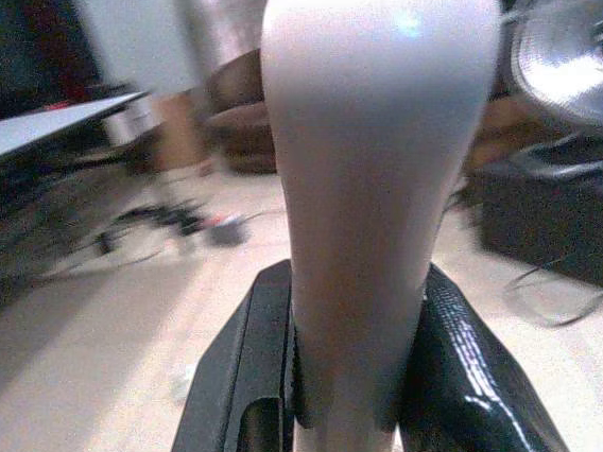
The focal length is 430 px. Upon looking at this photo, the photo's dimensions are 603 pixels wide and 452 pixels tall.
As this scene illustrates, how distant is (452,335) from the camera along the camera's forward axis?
6.6cm

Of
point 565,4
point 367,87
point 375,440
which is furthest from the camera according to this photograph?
point 565,4

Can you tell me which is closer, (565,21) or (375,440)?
(375,440)

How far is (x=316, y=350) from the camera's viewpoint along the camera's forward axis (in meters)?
0.07

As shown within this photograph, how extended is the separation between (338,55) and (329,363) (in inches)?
1.74

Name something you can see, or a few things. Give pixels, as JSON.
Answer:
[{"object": "pale broom handle", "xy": [375, 206]}]

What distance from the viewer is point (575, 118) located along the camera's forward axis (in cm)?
104.4

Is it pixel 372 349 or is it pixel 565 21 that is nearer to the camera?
pixel 372 349

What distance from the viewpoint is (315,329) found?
0.06 meters

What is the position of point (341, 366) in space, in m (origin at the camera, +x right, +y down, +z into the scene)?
(0.006, 0.021, 0.065)

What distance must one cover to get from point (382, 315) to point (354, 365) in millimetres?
10

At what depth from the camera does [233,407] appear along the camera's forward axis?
0.06 m

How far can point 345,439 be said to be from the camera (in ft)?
0.25

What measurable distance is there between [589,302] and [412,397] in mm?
1238

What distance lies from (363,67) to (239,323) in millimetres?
42

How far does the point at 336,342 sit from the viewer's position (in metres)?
0.06

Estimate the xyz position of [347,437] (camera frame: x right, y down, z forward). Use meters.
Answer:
(0.008, 0.038, 0.076)

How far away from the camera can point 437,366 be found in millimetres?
63
